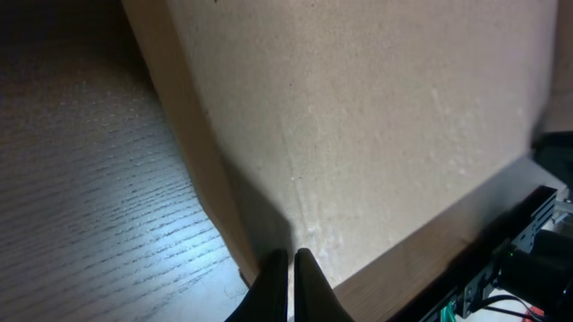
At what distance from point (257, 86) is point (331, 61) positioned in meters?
0.025

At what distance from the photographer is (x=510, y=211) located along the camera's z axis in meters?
0.473

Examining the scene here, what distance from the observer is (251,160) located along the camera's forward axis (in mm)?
82

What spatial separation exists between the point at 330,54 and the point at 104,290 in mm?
180

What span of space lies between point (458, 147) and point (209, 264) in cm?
16.8

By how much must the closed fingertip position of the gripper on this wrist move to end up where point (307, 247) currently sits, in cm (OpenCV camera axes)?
(0.7, -0.5, 0.3)

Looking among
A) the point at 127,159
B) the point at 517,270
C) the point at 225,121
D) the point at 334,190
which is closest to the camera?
the point at 225,121

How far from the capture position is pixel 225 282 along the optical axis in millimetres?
211

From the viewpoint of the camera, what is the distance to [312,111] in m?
0.088

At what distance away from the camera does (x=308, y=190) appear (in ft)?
0.307

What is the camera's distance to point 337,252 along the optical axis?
0.349ft

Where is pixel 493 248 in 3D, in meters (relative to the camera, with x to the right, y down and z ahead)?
(0.296, 0.125, 0.416)

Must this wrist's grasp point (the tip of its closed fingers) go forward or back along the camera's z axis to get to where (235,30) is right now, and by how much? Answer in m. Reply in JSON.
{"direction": "back", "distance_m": 0.022}

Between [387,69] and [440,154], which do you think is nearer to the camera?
[387,69]

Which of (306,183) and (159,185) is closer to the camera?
(306,183)

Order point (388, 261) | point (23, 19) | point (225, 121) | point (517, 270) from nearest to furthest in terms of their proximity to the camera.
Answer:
point (225, 121), point (23, 19), point (388, 261), point (517, 270)

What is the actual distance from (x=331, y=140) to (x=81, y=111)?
0.414 feet

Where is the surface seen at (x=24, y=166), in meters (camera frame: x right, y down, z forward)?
(-0.124, 0.002, 0.135)

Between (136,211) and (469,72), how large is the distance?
18.4 centimetres

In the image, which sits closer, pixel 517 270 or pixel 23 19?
pixel 23 19

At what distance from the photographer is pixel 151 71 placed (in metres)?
0.149

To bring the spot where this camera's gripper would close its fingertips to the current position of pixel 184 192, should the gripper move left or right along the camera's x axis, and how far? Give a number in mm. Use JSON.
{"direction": "left", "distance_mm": 63}

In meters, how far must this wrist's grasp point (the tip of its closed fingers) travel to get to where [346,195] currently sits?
0.031

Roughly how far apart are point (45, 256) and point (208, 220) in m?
0.085

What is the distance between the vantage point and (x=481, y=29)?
12.3 cm

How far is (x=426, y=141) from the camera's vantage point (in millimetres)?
120

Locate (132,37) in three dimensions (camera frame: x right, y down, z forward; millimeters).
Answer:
(-79, -63, 145)
